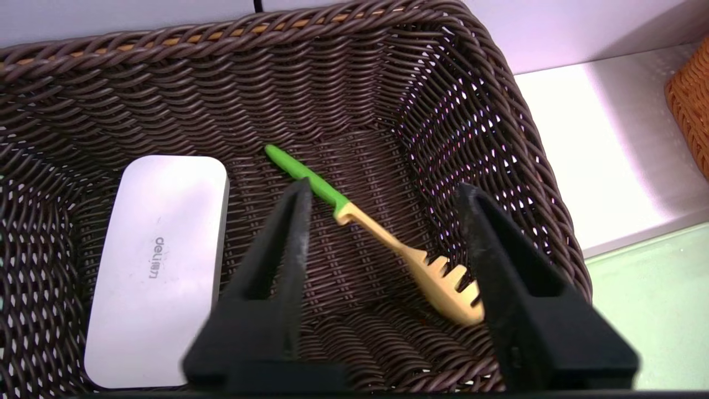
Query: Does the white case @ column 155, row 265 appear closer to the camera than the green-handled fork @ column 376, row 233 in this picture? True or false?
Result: True.
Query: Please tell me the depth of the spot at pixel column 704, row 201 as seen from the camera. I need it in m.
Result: Approximately 0.307 metres.
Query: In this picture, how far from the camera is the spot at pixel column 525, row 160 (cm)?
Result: Approximately 18.1 centimetres.
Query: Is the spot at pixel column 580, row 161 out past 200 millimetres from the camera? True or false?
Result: True.
